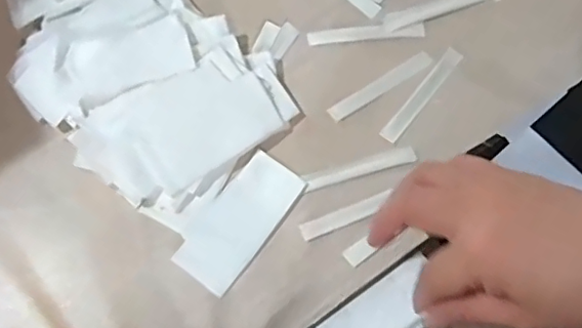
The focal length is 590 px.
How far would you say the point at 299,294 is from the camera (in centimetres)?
39.4

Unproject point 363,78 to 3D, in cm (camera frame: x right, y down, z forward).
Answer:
(5.6, -6.6, 45.1)

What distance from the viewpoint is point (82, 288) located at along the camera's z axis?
403 millimetres

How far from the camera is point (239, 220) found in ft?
1.357

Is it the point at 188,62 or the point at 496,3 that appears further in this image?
the point at 496,3

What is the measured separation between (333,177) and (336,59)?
0.096 metres

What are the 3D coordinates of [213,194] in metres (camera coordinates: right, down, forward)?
(-0.056, 0.022, 0.421)

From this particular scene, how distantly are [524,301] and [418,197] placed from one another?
7.3 cm

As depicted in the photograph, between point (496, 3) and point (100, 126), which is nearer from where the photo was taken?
point (100, 126)

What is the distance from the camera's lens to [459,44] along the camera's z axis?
45.2 cm

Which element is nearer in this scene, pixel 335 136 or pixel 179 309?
pixel 179 309

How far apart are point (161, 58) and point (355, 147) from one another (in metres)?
0.153

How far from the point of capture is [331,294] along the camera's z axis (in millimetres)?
392

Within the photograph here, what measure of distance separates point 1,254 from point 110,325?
9.3 cm

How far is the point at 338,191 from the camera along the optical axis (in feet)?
1.379

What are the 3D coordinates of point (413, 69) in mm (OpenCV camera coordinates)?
(94, -73, 450)

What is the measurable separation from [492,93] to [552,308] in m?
0.196

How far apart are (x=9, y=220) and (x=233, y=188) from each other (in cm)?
15.9

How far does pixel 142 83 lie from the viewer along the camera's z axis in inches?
16.06

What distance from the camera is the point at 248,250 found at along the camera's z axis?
0.408 m

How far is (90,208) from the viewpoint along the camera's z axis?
0.420m
